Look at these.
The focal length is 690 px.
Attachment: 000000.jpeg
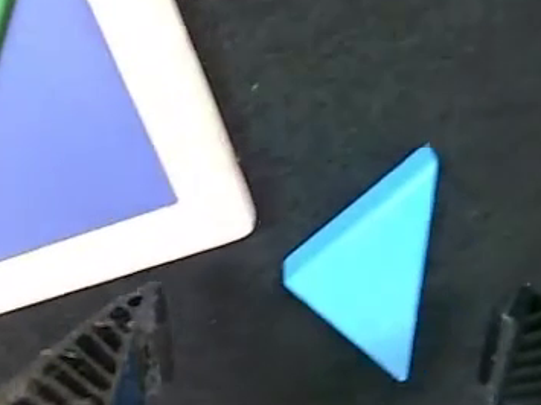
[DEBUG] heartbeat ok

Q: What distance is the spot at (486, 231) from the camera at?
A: 13.2 cm
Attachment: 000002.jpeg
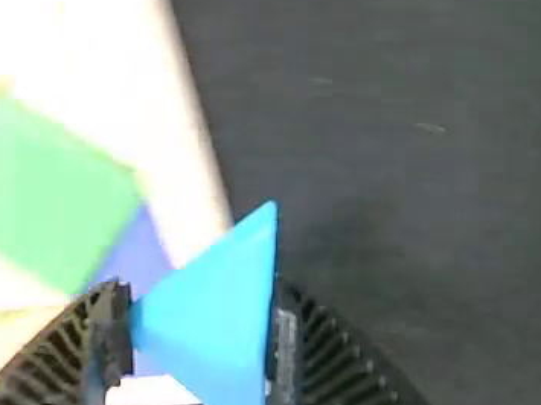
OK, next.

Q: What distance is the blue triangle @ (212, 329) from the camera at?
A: 12.0 cm
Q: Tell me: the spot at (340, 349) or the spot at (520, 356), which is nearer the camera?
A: The spot at (340, 349)
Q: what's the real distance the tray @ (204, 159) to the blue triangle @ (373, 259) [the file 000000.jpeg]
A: 3.7 cm
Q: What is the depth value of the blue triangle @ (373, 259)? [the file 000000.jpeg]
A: 12.8 cm
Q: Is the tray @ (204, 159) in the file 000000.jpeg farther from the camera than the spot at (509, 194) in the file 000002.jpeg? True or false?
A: False
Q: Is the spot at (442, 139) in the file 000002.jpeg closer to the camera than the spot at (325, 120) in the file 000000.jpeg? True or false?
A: False
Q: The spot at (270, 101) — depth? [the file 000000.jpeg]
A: 12.2 cm
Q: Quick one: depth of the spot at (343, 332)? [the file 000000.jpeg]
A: 14.2 cm
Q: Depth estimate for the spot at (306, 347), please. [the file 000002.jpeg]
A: 11.3 cm
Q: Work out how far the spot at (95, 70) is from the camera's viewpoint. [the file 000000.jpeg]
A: 11.3 cm
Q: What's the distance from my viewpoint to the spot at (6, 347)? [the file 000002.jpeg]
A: 16.8 cm
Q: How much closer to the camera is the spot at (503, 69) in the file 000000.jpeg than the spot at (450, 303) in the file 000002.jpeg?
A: 4.3 cm
